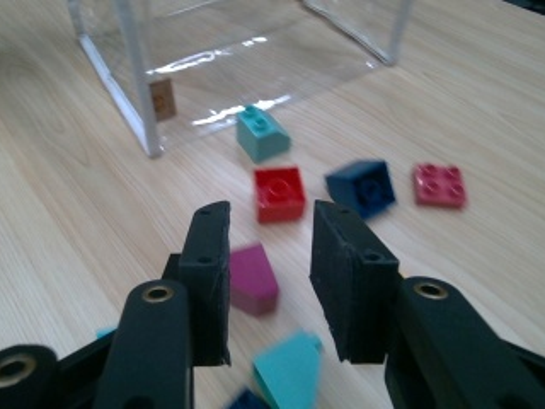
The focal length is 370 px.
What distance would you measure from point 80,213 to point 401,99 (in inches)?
10.99

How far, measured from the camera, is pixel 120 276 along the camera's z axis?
223mm

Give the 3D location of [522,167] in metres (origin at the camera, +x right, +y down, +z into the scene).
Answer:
(0.186, -0.027, 0.294)

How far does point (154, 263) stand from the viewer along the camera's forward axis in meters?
0.229

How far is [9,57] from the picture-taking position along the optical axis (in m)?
0.349

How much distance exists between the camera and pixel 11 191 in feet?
0.835

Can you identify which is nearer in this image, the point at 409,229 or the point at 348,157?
the point at 409,229

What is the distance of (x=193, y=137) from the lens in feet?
0.967

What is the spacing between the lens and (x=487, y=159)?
29.8cm

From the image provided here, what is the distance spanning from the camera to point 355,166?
26.2 cm

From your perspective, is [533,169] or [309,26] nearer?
[533,169]

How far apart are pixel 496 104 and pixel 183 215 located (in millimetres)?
284

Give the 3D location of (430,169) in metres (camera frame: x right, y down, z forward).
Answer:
(0.113, -0.025, 0.277)

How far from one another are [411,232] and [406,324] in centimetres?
19.6

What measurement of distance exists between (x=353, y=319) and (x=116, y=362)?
0.159ft

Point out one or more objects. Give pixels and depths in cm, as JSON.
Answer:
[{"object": "magenta block", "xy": [254, 278], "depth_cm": 20.3}]

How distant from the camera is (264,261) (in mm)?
209
